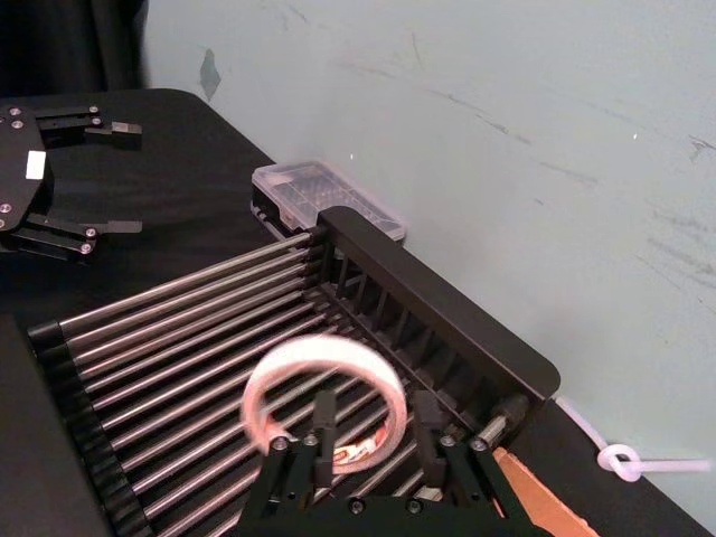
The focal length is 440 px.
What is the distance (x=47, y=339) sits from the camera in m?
0.24

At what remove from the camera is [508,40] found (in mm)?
302

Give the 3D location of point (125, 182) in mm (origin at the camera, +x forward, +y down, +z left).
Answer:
(501, -106, 269)

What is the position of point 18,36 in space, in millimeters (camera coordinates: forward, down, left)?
(754, -412, 589)

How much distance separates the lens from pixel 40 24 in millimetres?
745

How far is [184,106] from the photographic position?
69.2cm

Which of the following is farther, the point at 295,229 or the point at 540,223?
the point at 295,229

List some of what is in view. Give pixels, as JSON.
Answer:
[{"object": "roll", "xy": [375, 437]}]

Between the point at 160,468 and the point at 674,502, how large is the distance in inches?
13.69

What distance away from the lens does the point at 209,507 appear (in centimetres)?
24.8

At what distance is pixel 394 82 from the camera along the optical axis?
39.5 centimetres

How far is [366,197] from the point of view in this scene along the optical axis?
1.543 feet

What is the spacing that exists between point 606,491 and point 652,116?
251 millimetres

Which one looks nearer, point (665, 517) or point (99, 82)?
point (665, 517)

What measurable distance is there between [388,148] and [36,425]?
0.35 m

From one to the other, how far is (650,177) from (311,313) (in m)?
0.27

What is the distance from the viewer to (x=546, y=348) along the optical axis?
1.171 ft

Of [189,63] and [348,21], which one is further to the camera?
[189,63]
